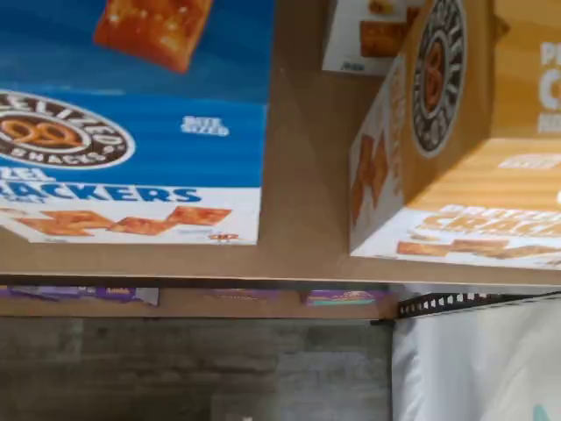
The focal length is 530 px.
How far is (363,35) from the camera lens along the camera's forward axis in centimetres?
32.1

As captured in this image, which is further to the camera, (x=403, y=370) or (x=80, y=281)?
(x=403, y=370)

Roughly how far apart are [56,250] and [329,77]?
0.21 m

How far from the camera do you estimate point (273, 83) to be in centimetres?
36.4

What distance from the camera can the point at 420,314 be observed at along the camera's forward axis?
2.716 ft

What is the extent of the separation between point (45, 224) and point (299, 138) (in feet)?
0.55

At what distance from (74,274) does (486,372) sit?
80.3 centimetres

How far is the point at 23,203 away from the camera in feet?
0.78

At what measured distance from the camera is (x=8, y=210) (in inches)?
9.94

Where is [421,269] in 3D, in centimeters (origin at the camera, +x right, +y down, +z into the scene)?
(8.6, 3.2, 34.1)

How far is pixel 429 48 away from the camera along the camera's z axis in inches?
7.48

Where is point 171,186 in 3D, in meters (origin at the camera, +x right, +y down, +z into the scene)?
(-0.046, -0.013, 0.209)

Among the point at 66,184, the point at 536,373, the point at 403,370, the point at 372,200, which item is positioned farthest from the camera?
the point at 403,370

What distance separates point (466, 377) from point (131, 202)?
0.87m

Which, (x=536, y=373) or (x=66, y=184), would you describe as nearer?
(x=66, y=184)

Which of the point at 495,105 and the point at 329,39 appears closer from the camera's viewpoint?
the point at 495,105

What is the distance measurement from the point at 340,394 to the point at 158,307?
1.251 feet

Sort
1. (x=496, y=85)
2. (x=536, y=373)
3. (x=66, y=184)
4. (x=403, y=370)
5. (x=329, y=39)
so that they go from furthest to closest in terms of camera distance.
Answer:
(x=403, y=370), (x=536, y=373), (x=329, y=39), (x=66, y=184), (x=496, y=85)

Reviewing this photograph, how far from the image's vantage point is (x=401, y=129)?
0.734 feet

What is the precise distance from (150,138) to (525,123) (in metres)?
0.11

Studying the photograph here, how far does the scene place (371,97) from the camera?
0.37 m

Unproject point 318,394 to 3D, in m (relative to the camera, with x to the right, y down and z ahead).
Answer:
(0.058, 0.331, 1.010)

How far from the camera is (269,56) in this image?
0.448 ft
